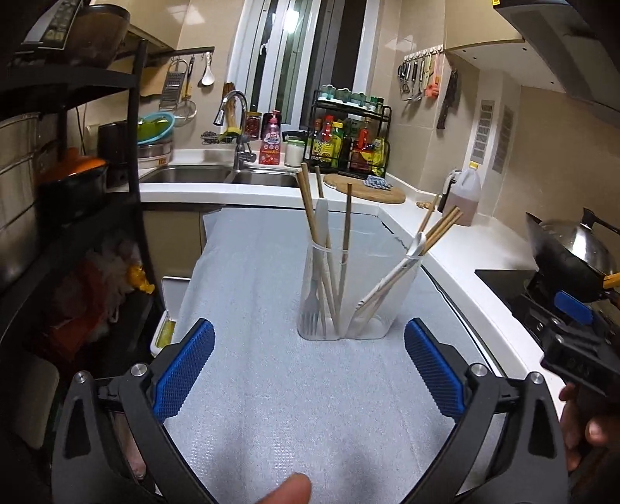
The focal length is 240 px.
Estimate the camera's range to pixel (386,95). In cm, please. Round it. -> The range from the camera to pixel (386,95) is 106 centimetres.
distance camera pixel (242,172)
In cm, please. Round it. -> The camera sees pixel (242,172) at a depth of 102 centimetres.
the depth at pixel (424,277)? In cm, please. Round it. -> As far as I can tell, pixel (424,277) is 50 centimetres from the camera.
